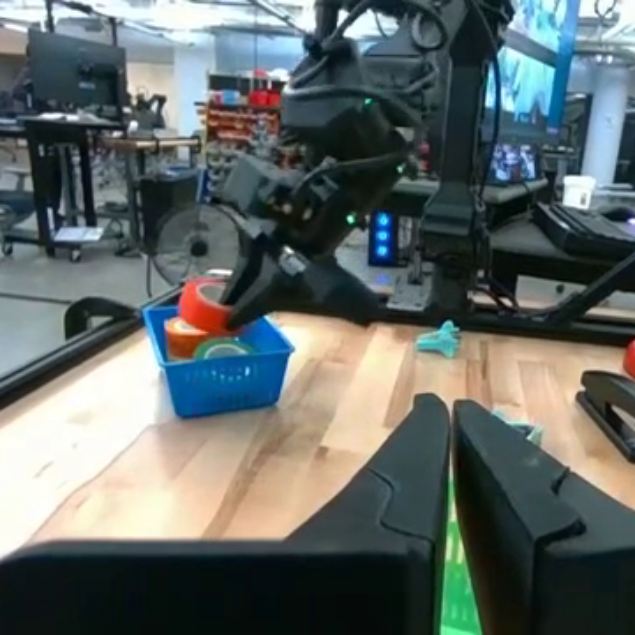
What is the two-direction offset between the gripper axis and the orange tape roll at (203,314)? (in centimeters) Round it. 18 cm left, 10 cm down
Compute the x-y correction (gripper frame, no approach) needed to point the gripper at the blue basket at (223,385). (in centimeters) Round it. 15 cm left, 15 cm down
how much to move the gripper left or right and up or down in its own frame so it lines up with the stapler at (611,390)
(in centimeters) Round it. 17 cm right, 17 cm down
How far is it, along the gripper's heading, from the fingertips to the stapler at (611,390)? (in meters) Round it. 0.34 m
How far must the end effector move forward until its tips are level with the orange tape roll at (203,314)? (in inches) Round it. 14 in
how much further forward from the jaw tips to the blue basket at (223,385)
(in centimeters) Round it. 31 cm
